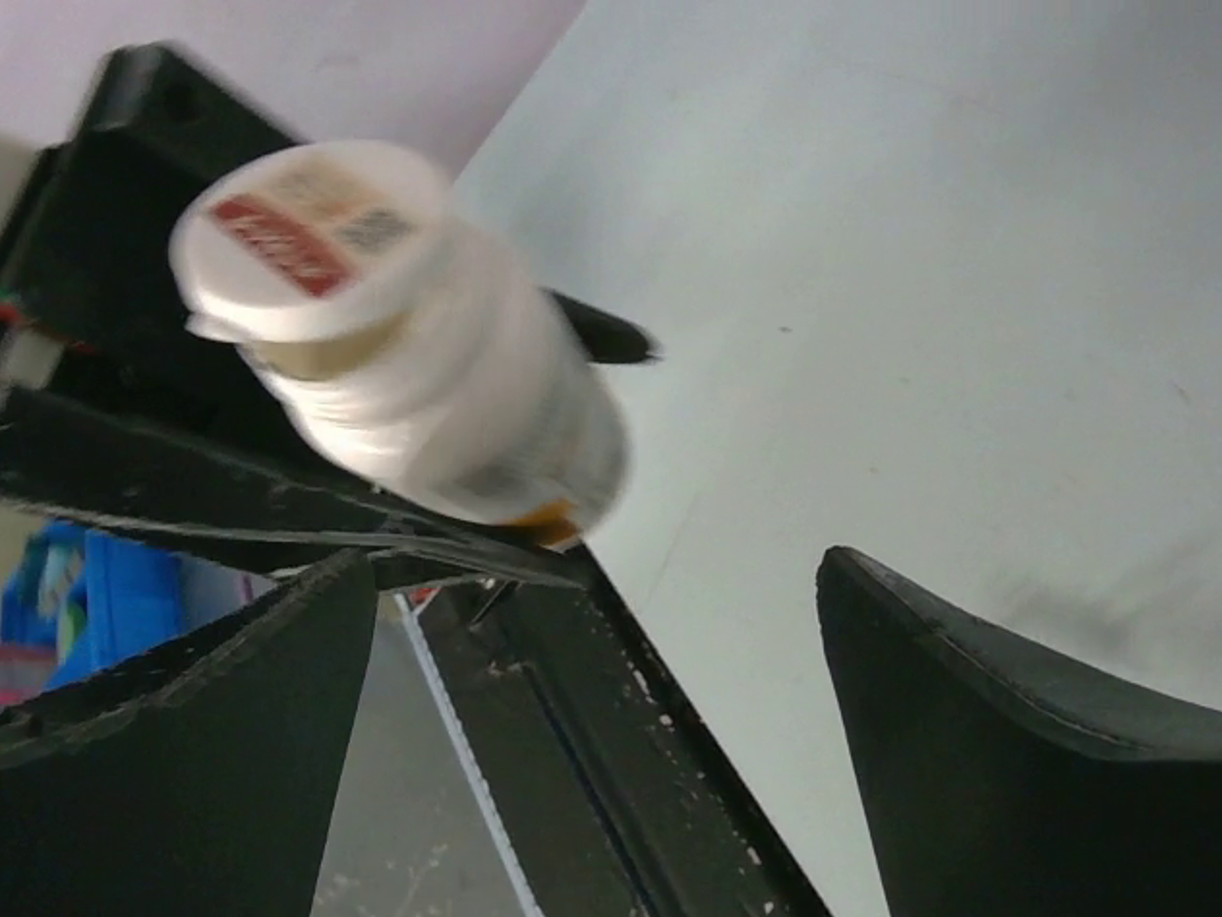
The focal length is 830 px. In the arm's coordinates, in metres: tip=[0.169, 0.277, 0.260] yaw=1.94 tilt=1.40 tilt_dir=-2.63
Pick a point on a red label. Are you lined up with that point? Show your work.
Red label: at (275, 236)
Going straight down, the gripper lands at: (1002, 733)
Gap right in the picture ~ -0.001 m
Gap up in the picture ~ 0.030 m
Picture right, in the arm's axes = (cos(yaw), sin(yaw)) = (cos(1.94), sin(1.94)) = (-0.361, 0.933)
Picture up, in the arm's axes = (-sin(yaw), cos(yaw)) = (-0.933, -0.361)
Move = gap right * picture right + gap up * picture up = -0.001 * (-0.361, 0.933) + 0.030 * (-0.933, -0.361) = (-0.028, -0.012) m
Target = tip + move = (0.169, 0.277) + (-0.028, -0.012) = (0.141, 0.265) m
Distance to move = sqrt((-0.028)**2 + (-0.012)**2) = 0.030 m
Lined up (within 0.02 m)? 0.030 >= 0.02, so no
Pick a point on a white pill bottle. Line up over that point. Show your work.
White pill bottle: at (395, 327)
Going straight down, the gripper lands at: (1002, 733)
Gap right in the picture ~ 0.007 m, after correcting for the viewing angle (in raw pixels, the point is left of the landing spot)
Gap up in the picture ~ 0.020 m
Picture right, in the arm's axes = (cos(yaw), sin(yaw)) = (cos(1.94), sin(1.94)) = (-0.361, 0.933)
Picture up, in the arm's axes = (-sin(yaw), cos(yaw)) = (-0.933, -0.361)
Move = gap right * picture right + gap up * picture up = 0.007 * (-0.361, 0.933) + 0.020 * (-0.933, -0.361) = (-0.021, -0.001) m
Target = tip + move = (0.169, 0.277) + (-0.021, -0.001) = (0.148, 0.276) m
Distance to move = sqrt((-0.021)**2 + (-0.001)**2) = 0.021 m
Lined up before the move (within 0.02 m)? 0.021 >= 0.02, so no
